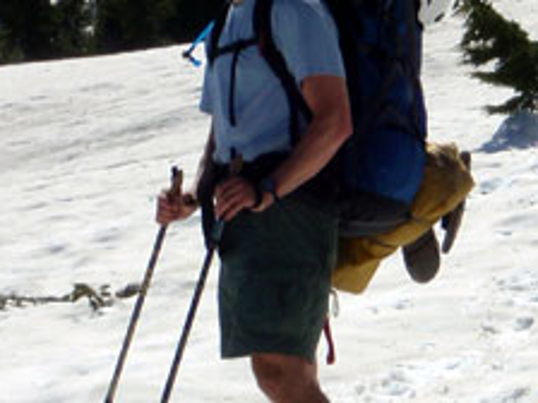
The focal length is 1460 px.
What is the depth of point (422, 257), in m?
4.629
